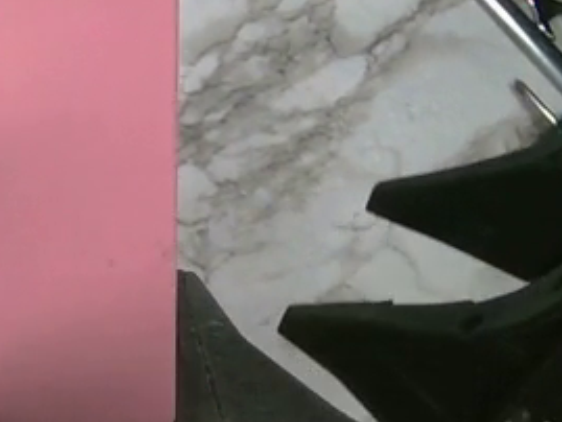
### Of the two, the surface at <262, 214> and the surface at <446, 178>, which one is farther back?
The surface at <262, 214>.

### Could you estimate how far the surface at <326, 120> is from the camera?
22.6 inches.

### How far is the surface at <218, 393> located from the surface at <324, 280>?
18.5 inches.

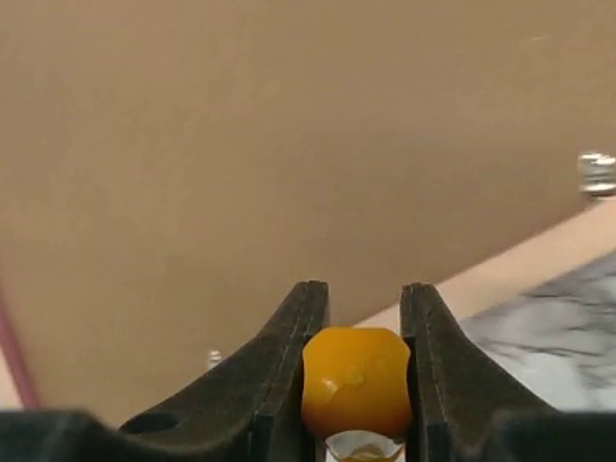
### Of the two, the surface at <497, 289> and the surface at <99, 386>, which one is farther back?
The surface at <99, 386>.

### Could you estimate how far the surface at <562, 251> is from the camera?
8.1 inches.

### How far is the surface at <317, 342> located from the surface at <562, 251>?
5.2 inches.

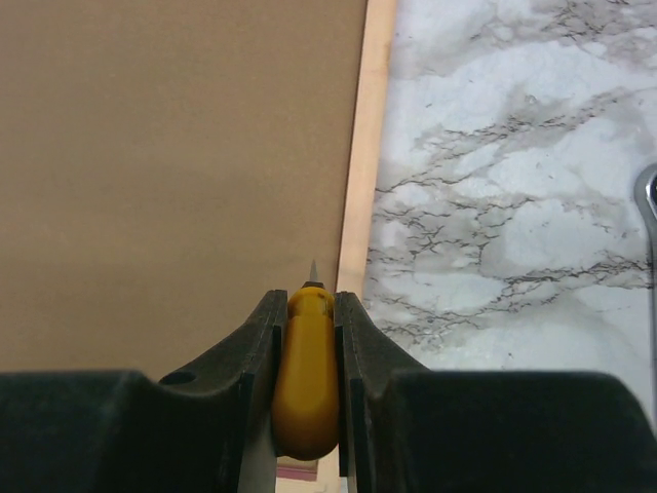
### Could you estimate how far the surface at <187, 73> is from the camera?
8.9 inches.

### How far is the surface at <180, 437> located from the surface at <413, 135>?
9.2 inches.

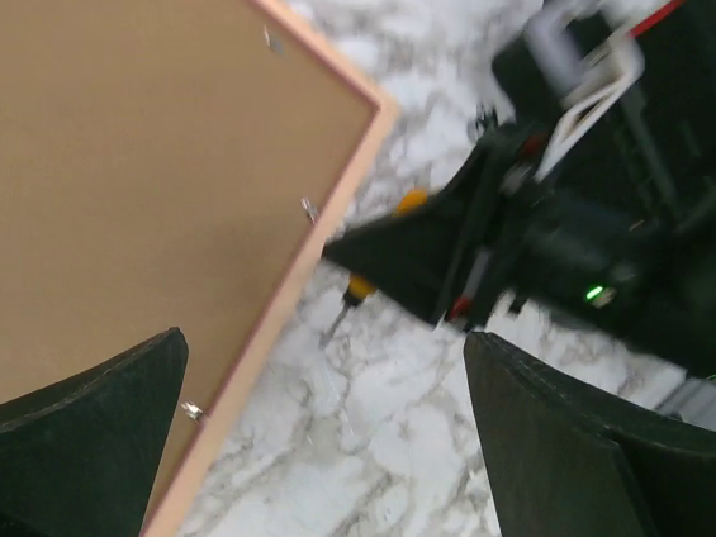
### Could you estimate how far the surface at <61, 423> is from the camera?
3.3 inches.

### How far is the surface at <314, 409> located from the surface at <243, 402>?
2.4 inches.

